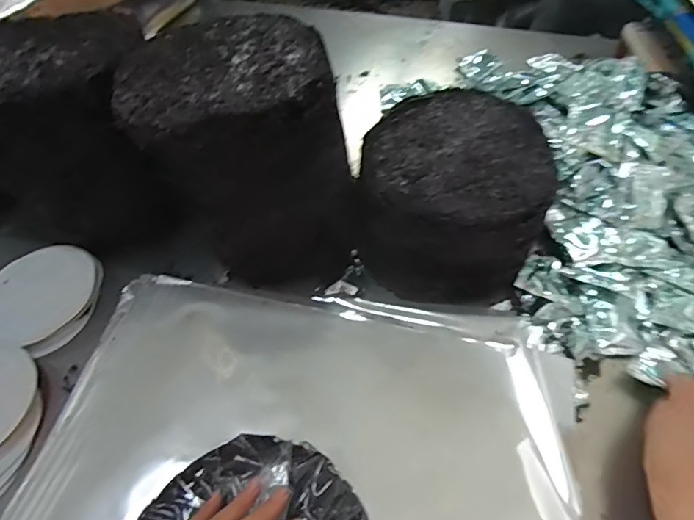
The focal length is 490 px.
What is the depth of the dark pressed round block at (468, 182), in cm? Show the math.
Endpoints: (456, 87), (456, 304)
Actual size ≈ 25.0 cm
Apparent size = 304 − 87 = 217 px
Depth = focal length × actual size ÷ apparent size = 490 × 25.0 ÷ 217 = 56.5 cm
